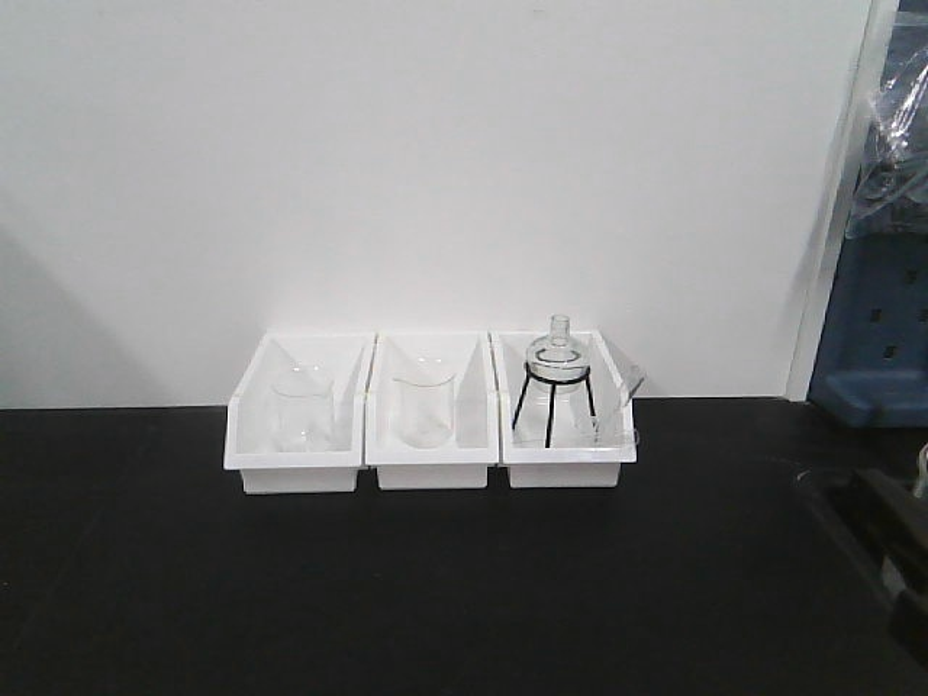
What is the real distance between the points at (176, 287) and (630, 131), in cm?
63.4
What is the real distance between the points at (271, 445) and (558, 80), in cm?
59.1
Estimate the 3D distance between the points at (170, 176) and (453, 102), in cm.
37.2
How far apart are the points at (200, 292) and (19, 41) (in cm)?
35.1
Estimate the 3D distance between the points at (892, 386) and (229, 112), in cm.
95.9
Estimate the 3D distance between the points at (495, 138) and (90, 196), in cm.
51.9
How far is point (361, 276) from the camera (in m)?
0.966
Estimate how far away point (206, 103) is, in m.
0.872
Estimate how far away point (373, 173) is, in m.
0.910
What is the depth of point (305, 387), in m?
1.004
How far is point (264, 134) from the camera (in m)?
0.887
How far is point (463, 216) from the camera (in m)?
0.937
